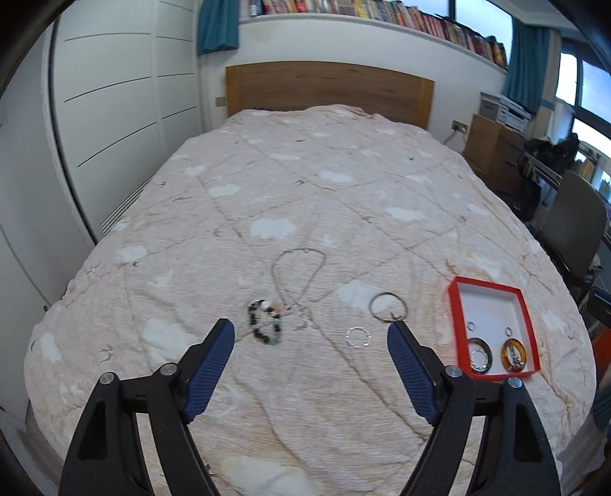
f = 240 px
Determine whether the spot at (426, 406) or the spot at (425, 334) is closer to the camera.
spot at (426, 406)

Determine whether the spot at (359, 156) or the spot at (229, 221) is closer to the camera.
spot at (229, 221)

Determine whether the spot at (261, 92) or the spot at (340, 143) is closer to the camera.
spot at (340, 143)

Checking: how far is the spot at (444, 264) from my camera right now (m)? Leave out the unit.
0.471

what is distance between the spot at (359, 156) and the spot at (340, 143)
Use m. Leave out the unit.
0.162

